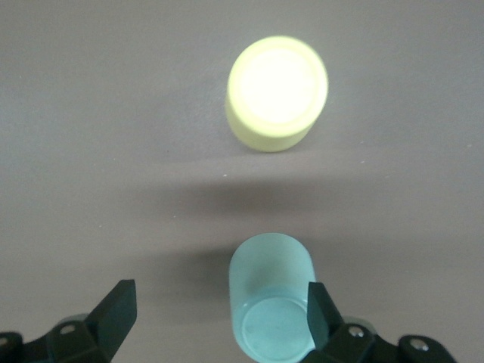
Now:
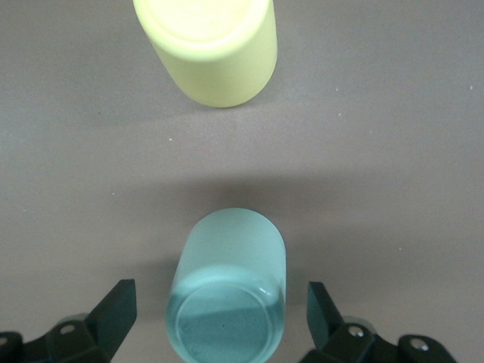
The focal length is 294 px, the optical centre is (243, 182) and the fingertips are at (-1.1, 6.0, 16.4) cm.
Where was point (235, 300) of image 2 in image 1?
[285, 308]
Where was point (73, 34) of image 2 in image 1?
[152, 87]
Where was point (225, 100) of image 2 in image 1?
[273, 149]
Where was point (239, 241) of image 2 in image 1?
[281, 261]
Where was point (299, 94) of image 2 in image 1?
[331, 145]
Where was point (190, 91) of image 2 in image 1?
[247, 142]
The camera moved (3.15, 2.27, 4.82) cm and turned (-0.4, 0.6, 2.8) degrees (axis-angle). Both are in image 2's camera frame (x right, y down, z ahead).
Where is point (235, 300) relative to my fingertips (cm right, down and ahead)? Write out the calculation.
In image 1: (285, 308)
Lens distortion: small
With the camera's turn undone = (285, 308) rotated by (0.4, -0.6, -2.8) degrees = (288, 303)
Disparity in x = 288 - 235 = 53 px
Pixels from centre = 288 - 243 = 45 px
Depth = (focal length · move right - pixels from centre · move ahead) / disparity = (294 · 3.15 - 45 · 4.82) / 53 = (926.1 - 216.9) / 53 = 709.2 / 53 = 13.4 cm
Right of the camera = (x - centre x) · depth / focal length = (235 - 243) · 13.4 / 294 = -0.4 cm
Down from the camera = (y - centre y) · depth / focal length = (300 - 182) · 13.4 / 294 = 5.4 cm
Offset = (right, down, depth) - fingertips = (-0.4, 5.4, 13.4) - (-1.1, 6.0, 16.4) = (0.7, -0.6, -3.0) cm
Between the fingers? maybe
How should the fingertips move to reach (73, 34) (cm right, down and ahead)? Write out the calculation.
In image 1: (152, 87)
Lens distortion: small
With the camera's turn undone = (152, 87) rotated by (0.4, -0.6, -2.8) degrees = (144, 89)
Disparity in x = 144 - 73 = 71 px
Pixels from centre = 144 - 243 = -99 px
Depth = (focal length · move right - pixels from centre · move ahead) / disparity = (294 · 3.15 - (-99) · 4.82) / 71 = (926.1 - (-477.18)) / 71 = 1403.28 / 71 = 19.8 cm
Right of the camera ≈ -11.7 cm
Down from the camera ≈ -10.2 cm
Offset = (right, down, depth) - fingertips = (-11.7, -10.2, 19.8) - (-1.1, 6.0, 16.4) = (-10.6, -16.2, 3.4) cm
Between the fingers? no
